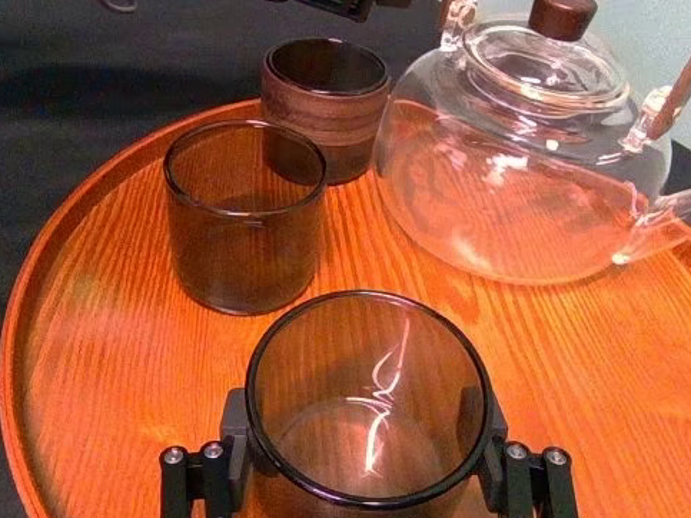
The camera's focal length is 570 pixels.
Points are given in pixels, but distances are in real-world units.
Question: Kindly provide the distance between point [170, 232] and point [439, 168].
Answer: About 12.4 centimetres

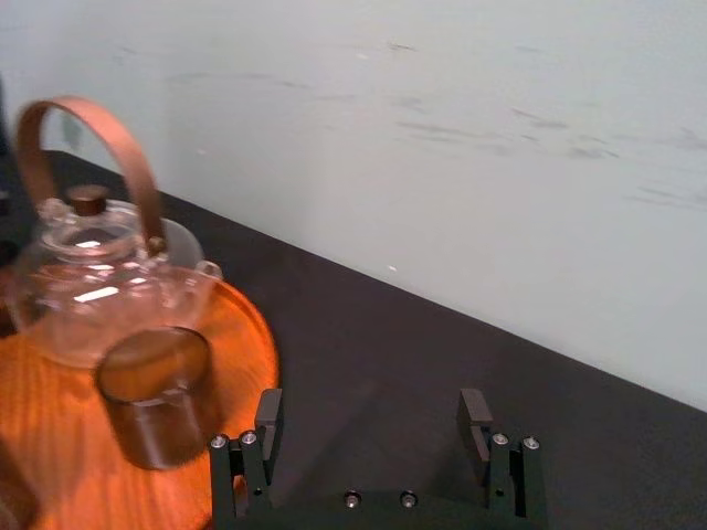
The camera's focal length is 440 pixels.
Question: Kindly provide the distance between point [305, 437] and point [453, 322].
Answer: About 18.8 centimetres

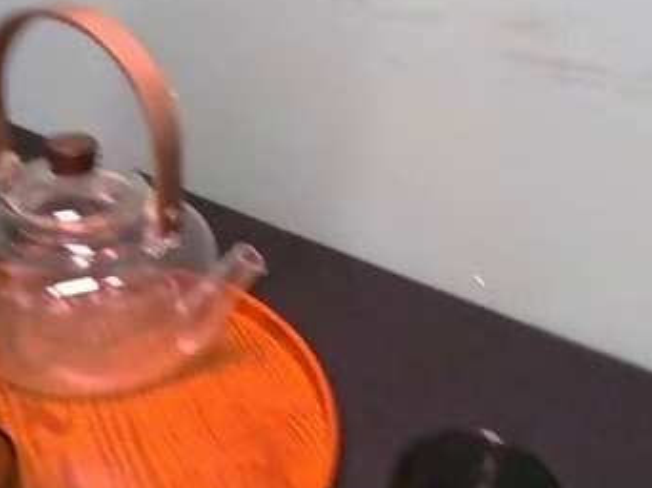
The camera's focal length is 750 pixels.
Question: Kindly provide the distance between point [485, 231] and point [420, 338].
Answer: About 9.3 centimetres

